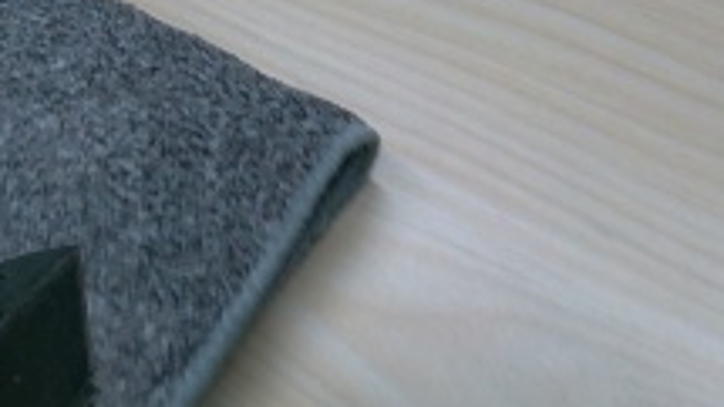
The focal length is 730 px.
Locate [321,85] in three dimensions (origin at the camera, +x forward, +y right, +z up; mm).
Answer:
(222, -12, 35)

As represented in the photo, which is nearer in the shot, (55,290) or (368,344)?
(55,290)

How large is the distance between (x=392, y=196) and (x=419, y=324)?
38mm

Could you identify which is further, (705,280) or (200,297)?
(705,280)

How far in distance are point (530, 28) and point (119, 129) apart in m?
0.128

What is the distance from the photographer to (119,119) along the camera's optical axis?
18.6cm

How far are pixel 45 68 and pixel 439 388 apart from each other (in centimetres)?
13.3

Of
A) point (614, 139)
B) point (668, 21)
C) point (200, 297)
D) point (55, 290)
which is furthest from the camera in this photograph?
point (668, 21)

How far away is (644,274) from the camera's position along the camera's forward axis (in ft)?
0.601

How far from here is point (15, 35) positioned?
205 mm

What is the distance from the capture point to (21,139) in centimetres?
18.6

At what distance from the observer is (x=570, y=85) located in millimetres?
218

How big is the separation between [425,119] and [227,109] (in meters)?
0.060

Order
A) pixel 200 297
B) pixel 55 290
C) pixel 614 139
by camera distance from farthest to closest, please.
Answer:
1. pixel 614 139
2. pixel 200 297
3. pixel 55 290

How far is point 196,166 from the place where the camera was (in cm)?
17.7

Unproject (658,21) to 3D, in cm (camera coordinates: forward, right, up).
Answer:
(23.1, 9.3, 5.7)

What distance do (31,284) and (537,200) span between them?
14.5 centimetres

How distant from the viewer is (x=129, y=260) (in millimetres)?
166

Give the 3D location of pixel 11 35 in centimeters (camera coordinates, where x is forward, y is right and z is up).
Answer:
(20.5, -9.8, 4.7)

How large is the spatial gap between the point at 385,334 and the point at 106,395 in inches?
2.56

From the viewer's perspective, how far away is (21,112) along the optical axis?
190 mm

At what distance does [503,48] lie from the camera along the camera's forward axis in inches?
8.94

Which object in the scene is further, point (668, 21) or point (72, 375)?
point (668, 21)
